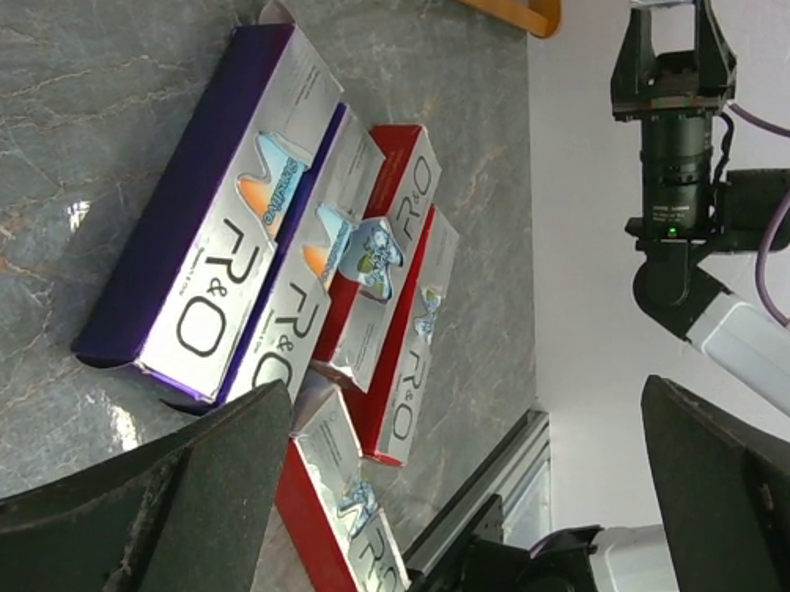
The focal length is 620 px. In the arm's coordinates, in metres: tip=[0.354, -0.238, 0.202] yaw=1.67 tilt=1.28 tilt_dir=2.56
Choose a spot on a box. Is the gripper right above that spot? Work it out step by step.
Box: at (384, 411)
Spot straight below the gripper: (6, 358)
Error right in the picture ≈ 0.209 m
Error up in the picture ≈ -0.054 m
Picture right, in the arm's axes = (cos(yaw), sin(yaw)) = (cos(1.67), sin(1.67)) = (-0.099, 0.995)
Picture up, in the arm's axes = (-sin(yaw), cos(yaw)) = (-0.995, -0.099)
Move = error right × picture right + error up × picture up = 0.209 × (-0.099, 0.995) + (-0.054) × (-0.995, -0.099) = (0.033, 0.213) m
New position = tip + move = (0.354, -0.238) + (0.033, 0.213) = (0.387, -0.025) m
Distance to move = √(0.033² + 0.213²) = 0.216 m
Lined up (within 0.02 m)? 0.216 ≥ 0.02, so no
